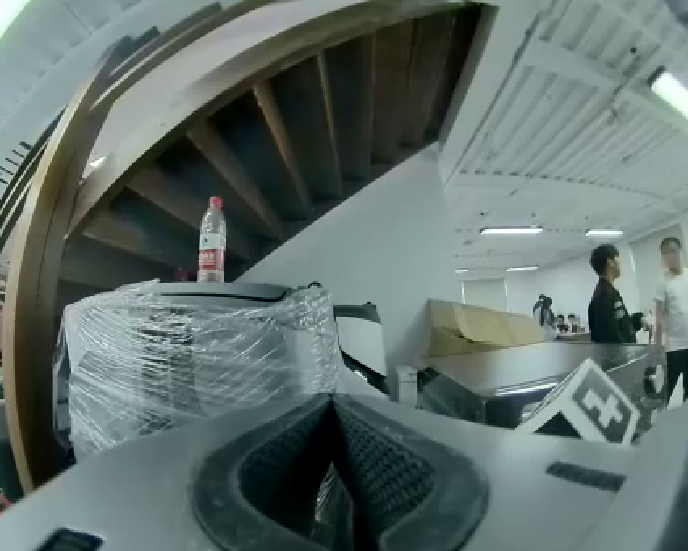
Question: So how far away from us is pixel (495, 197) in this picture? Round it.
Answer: Approx. 305 centimetres.

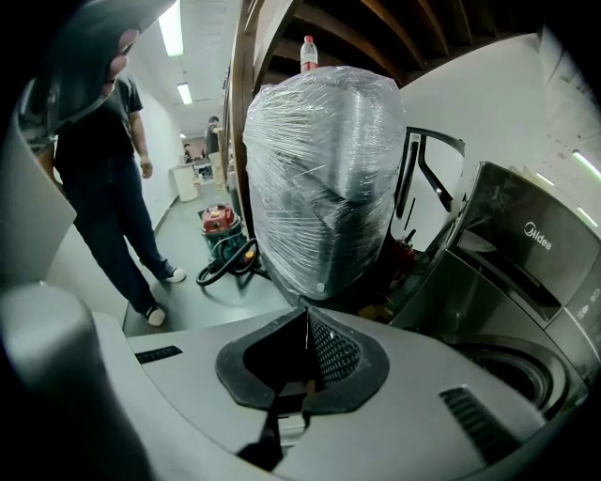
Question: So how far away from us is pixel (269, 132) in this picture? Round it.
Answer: Approx. 41 centimetres.

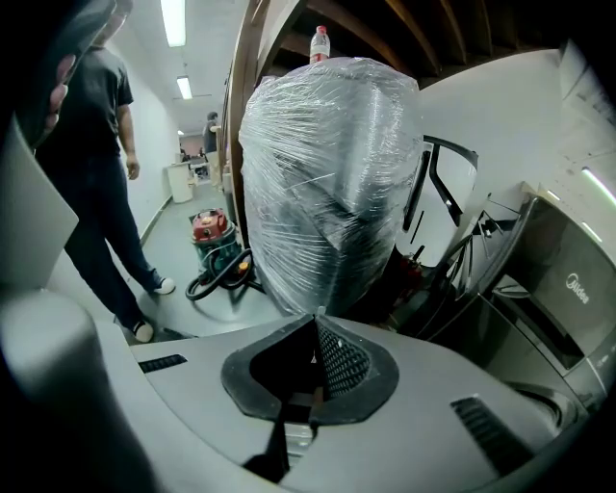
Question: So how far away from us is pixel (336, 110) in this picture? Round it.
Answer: Approx. 23 centimetres.

